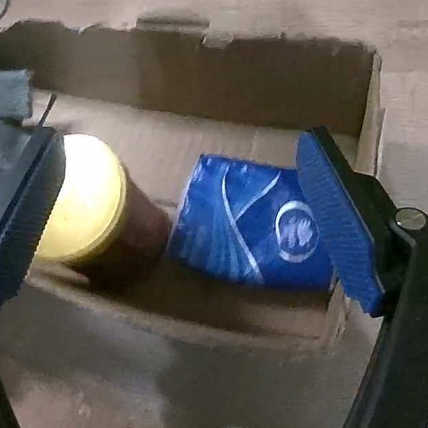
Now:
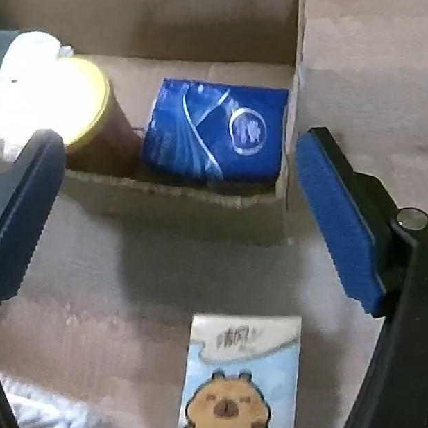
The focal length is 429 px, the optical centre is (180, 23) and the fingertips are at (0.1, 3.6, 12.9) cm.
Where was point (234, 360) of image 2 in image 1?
out of view
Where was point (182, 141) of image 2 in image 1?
[218, 239]
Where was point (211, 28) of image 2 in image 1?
[260, 92]
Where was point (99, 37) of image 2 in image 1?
[124, 89]
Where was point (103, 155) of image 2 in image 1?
[123, 259]
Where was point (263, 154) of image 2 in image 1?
[312, 262]
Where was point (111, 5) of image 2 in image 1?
[138, 58]
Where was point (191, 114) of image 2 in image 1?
[231, 204]
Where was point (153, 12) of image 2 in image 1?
[190, 69]
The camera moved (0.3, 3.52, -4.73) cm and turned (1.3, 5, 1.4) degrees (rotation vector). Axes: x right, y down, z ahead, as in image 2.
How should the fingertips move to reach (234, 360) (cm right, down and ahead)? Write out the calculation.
Same point in image 1: out of view, so can't triangulate
Depth by eye ~ 13.0 cm
Right of the camera ~ 2.1 cm
Down from the camera ~ 13.3 cm
From the fingertips = (right, down, depth) - fingertips = (2.1, 13.3, 13.0) - (0.1, 3.6, 12.9) = (2.0, 9.7, 0.1) cm
Would closing now pinch that exact spot? no
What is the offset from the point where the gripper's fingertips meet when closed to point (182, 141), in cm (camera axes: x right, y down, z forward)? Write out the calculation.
Same point in image 1: (218, 239)
Lens distortion: too large to triangulate
Depth by eye ~ 21.6 cm
Right of the camera ~ 0.1 cm
Down from the camera ~ 6.1 cm
From the fingertips = (right, down, depth) - fingertips = (0.1, 6.1, 21.6) - (0.1, 3.6, 12.9) = (0.0, 2.5, 8.7) cm
Would closing now pinch that exact spot? no
